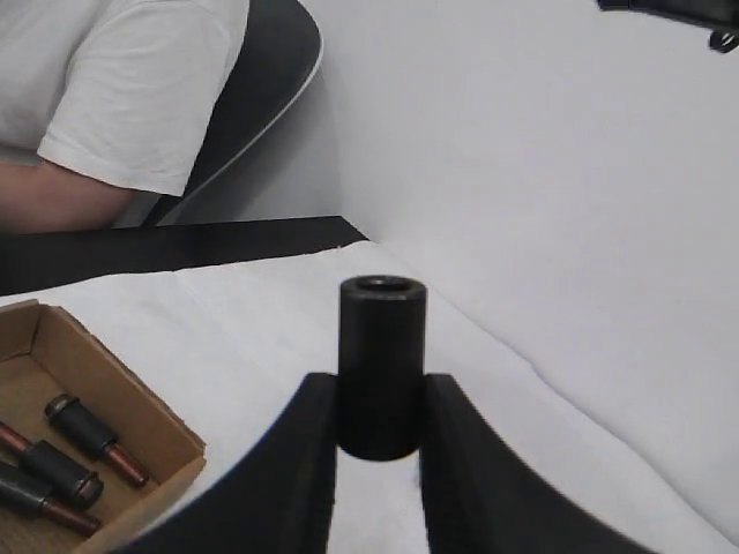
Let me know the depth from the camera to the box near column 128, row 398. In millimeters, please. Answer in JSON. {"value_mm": 349}
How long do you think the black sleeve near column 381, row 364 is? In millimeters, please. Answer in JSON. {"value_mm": 36}
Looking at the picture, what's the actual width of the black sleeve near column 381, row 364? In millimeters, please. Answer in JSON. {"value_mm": 16}
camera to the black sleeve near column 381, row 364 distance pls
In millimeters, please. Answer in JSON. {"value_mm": 107}
